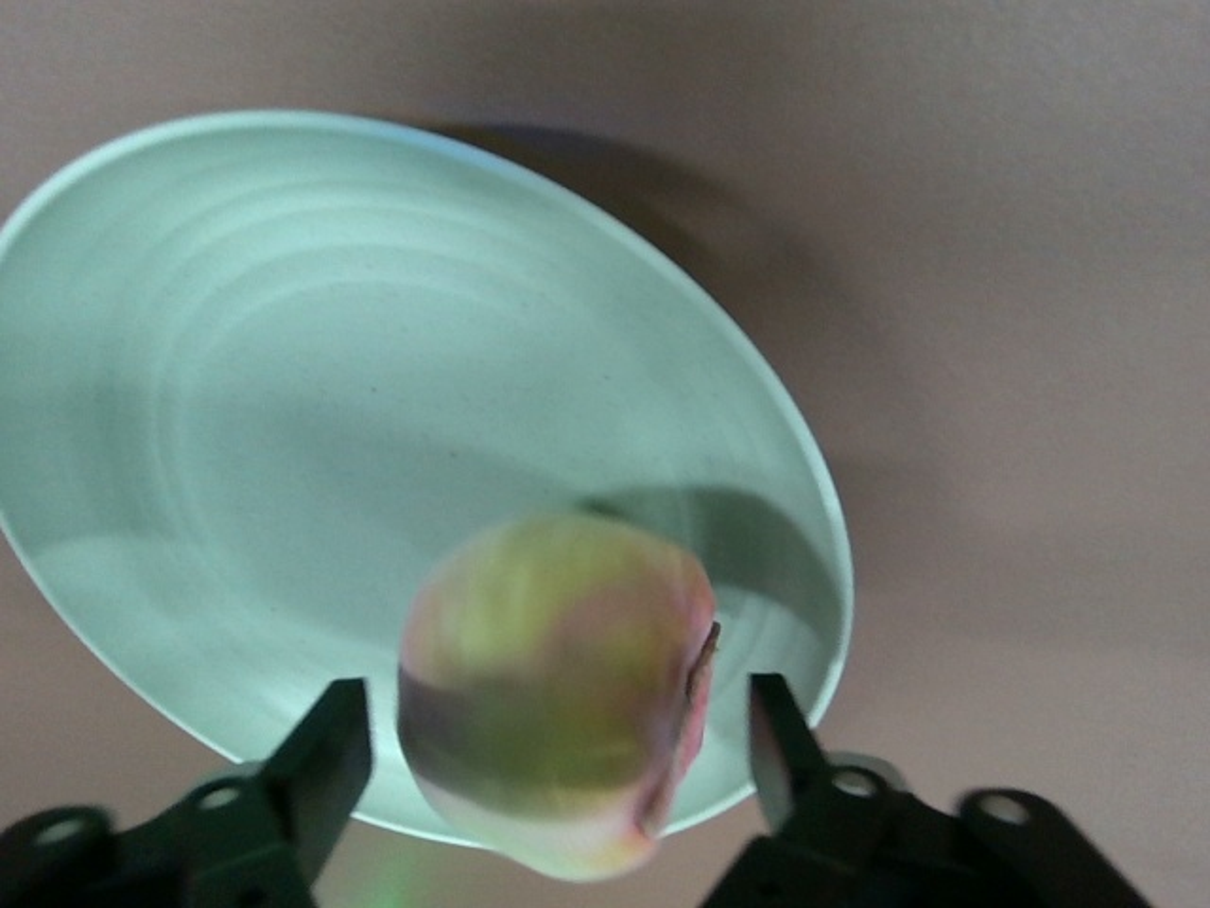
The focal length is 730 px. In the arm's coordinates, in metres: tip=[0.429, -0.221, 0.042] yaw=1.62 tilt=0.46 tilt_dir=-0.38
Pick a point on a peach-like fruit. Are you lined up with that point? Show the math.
Peach-like fruit: pixel (558, 691)
Going straight down, the gripper lands at: (561, 723)
Offset right in the picture ≈ 0.004 m
Offset up in the picture ≈ 0.029 m
Picture right, in the arm's axes = (cos(yaw), sin(yaw)) = (cos(1.62), sin(1.62)) = (-0.049, 0.999)
Picture up, in the arm's axes = (-sin(yaw), cos(yaw)) = (-0.999, -0.049)
Move = offset right × picture right + offset up × picture up = 0.004 × (-0.049, 0.999) + 0.029 × (-0.999, -0.049) = (-0.029, 0.003) m
Target = tip + move = (0.429, -0.221) + (-0.029, 0.003) = (0.400, -0.218) m
Distance to move = √((-0.029)² + 0.003²) = 0.029 m
Lined up (within 0.02 m)? 0.029 ≥ 0.02, so no
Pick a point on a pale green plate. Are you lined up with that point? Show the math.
Pale green plate: pixel (284, 377)
Going straight down, the gripper lands at: (561, 723)
Offset right in the picture ≈ -0.081 m
Offset up in the picture ≈ 0.059 m
Picture right, in the arm's axes = (cos(yaw), sin(yaw)) = (cos(1.62), sin(1.62)) = (-0.049, 0.999)
Picture up, in the arm's axes = (-sin(yaw), cos(yaw)) = (-0.999, -0.049)
Move = offset right × picture right + offset up × picture up = -0.081 × (-0.049, 0.999) + 0.059 × (-0.999, -0.049) = (-0.055, -0.084) m
Target = tip + move = (0.429, -0.221) + (-0.055, -0.084) = (0.374, -0.305) m
Distance to move = √((-0.055)² + (-0.084)²) = 0.100 m
Lined up (within 0.02 m)? 0.100 ≥ 0.02, so no
